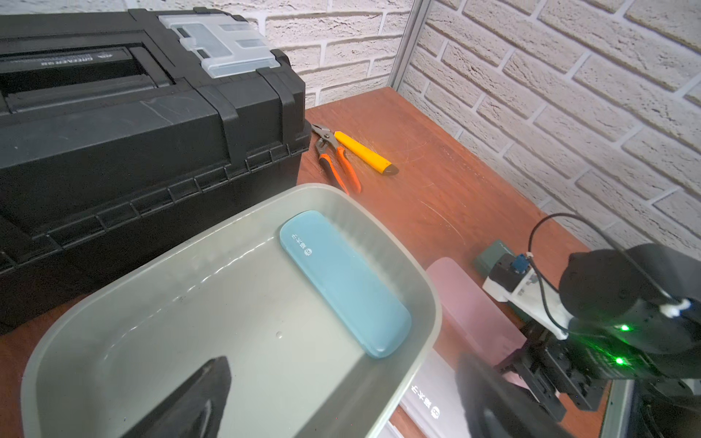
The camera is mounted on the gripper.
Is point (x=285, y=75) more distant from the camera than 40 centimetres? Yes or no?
No
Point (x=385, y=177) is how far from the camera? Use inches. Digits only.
19.6
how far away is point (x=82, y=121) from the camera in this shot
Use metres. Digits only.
0.186
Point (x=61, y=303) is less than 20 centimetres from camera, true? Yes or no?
No
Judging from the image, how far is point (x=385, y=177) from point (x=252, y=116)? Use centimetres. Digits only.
29.5
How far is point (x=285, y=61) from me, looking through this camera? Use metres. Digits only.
0.296
